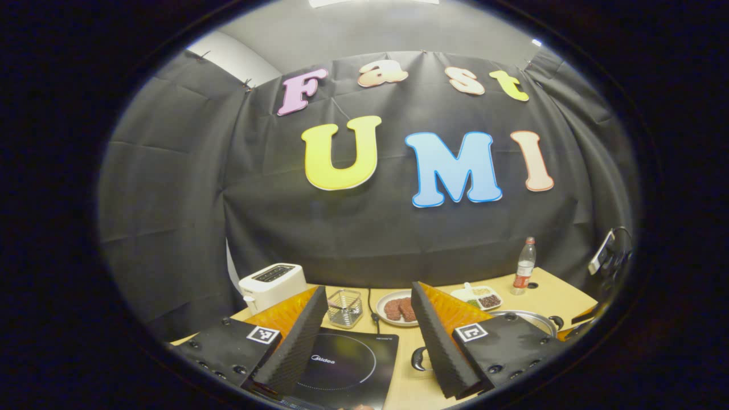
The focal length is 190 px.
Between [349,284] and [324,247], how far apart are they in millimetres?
209

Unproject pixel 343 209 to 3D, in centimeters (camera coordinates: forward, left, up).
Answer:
(70.6, 9.0, -0.3)

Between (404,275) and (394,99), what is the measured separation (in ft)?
2.779

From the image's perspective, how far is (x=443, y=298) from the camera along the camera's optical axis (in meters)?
0.112

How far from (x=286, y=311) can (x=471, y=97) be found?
3.281 feet

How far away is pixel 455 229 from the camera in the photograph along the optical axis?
62.6cm

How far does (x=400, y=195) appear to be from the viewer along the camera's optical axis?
26.28 inches

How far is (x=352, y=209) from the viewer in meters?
0.701

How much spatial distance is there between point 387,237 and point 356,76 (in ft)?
2.984

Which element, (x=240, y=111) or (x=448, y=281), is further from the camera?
(x=240, y=111)

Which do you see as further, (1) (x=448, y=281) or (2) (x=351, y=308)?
(1) (x=448, y=281)

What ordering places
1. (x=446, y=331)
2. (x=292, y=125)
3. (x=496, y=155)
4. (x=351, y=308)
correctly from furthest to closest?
(x=292, y=125) > (x=496, y=155) > (x=351, y=308) > (x=446, y=331)

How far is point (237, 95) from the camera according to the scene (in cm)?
78.9

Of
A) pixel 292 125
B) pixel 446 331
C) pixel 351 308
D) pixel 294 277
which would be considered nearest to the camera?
pixel 446 331

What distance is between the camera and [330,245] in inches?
28.43

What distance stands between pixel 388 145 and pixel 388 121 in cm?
12.7

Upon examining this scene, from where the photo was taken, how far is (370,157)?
677 millimetres

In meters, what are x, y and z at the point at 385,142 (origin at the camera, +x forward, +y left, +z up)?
(0.672, -0.077, 0.295)

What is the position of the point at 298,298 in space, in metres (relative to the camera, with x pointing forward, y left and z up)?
(0.116, 0.051, -0.078)

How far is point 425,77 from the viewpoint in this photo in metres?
0.629

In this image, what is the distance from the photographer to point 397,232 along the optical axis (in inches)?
26.49

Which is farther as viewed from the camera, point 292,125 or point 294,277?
point 292,125

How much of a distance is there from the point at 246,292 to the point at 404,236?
1.917 feet
